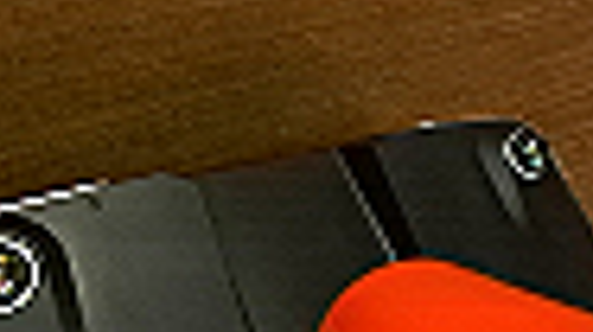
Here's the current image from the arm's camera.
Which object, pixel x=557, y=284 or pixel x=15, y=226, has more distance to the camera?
pixel x=557, y=284
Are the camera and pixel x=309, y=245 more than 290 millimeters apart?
Yes
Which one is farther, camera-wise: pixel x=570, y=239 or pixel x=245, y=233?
pixel x=570, y=239
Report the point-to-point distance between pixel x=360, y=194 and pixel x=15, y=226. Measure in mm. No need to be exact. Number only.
340
